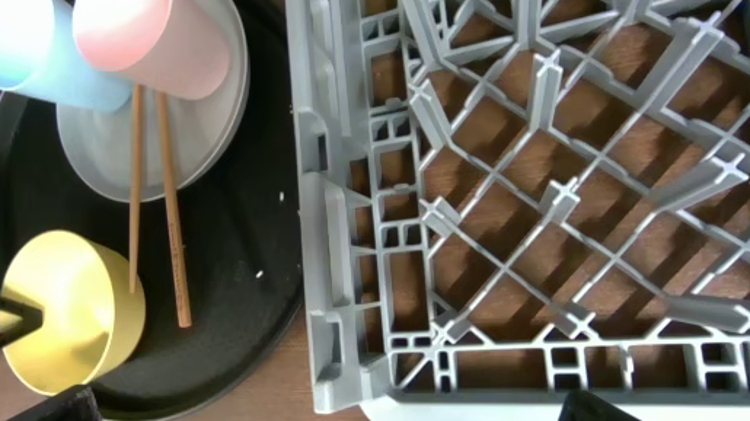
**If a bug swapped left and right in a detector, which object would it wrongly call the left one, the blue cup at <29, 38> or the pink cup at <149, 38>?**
the pink cup

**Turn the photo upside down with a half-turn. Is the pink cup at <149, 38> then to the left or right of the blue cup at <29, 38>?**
left

